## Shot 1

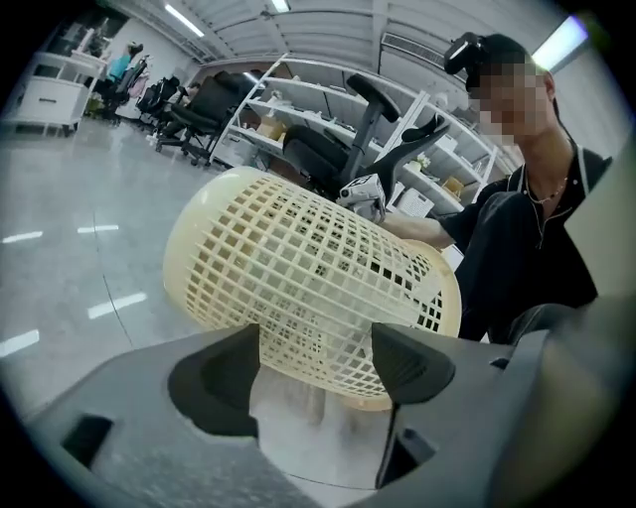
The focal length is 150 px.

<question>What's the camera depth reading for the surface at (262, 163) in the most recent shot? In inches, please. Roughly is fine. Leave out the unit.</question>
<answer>62</answer>
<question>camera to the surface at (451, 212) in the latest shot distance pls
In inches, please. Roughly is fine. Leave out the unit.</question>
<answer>50</answer>
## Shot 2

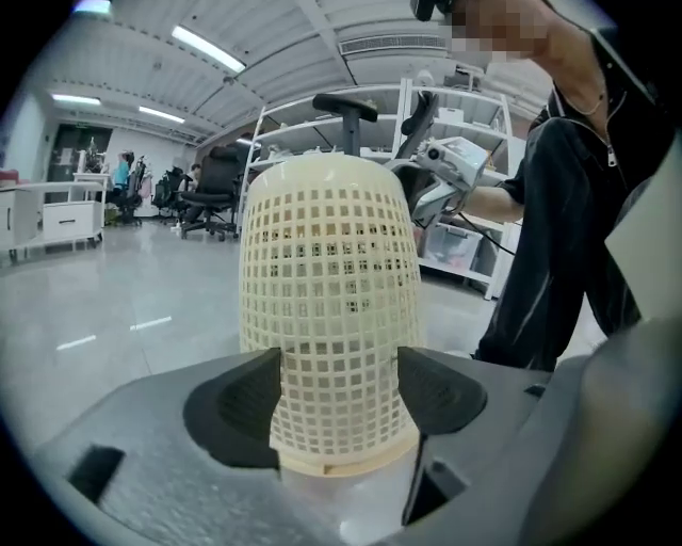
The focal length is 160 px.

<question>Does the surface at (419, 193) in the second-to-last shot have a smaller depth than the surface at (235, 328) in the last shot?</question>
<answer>nope</answer>
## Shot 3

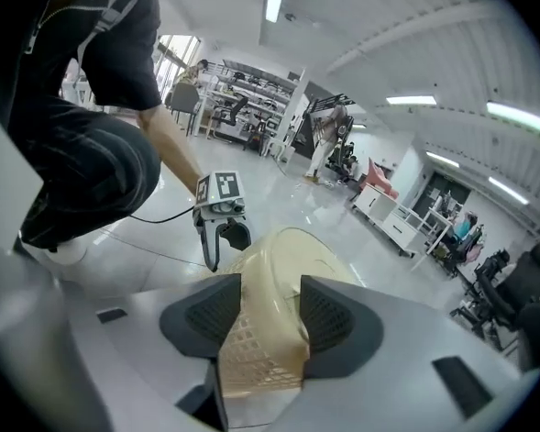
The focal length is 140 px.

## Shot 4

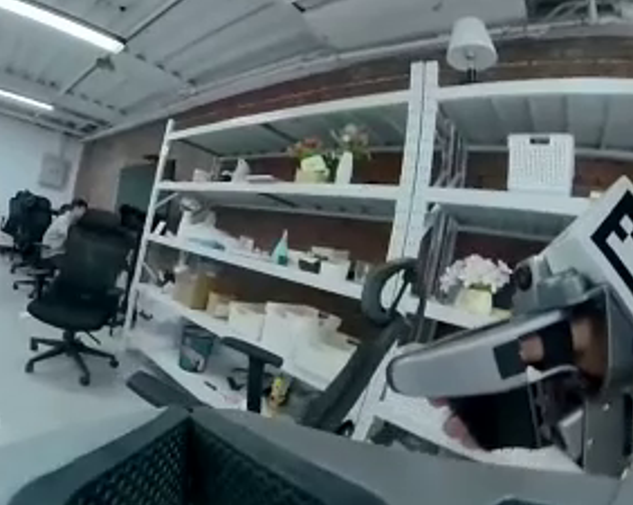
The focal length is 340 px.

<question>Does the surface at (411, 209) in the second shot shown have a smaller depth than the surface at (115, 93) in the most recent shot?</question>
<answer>yep</answer>
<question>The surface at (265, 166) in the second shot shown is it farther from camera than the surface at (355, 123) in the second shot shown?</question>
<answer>yep</answer>
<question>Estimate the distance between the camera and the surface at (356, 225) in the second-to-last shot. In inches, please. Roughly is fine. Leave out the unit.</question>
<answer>52</answer>
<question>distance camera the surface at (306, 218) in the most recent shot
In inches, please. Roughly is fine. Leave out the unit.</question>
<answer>98</answer>
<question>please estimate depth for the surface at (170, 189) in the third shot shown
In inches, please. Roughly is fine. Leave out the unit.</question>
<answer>28</answer>
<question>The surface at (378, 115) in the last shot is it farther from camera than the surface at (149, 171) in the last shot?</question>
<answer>nope</answer>
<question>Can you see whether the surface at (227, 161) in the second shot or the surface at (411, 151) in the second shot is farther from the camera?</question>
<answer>surface at (227, 161) in the second shot</answer>
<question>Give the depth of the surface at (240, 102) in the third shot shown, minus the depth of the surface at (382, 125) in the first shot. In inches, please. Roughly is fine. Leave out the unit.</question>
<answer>33</answer>
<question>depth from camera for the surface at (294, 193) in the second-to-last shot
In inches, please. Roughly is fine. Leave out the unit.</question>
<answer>54</answer>
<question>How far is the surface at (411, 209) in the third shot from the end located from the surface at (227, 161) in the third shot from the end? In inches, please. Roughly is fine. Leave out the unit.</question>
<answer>94</answer>
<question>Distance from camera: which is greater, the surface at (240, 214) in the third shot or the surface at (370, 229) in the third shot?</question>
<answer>surface at (370, 229) in the third shot</answer>
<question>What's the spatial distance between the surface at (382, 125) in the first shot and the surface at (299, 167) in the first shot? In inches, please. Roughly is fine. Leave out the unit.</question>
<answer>57</answer>
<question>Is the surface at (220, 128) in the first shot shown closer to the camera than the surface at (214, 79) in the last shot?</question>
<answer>yep</answer>
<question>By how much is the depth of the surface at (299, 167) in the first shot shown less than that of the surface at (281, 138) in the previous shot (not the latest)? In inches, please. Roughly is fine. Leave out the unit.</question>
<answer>108</answer>
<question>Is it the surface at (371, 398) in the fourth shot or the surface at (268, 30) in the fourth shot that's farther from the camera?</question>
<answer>surface at (268, 30) in the fourth shot</answer>
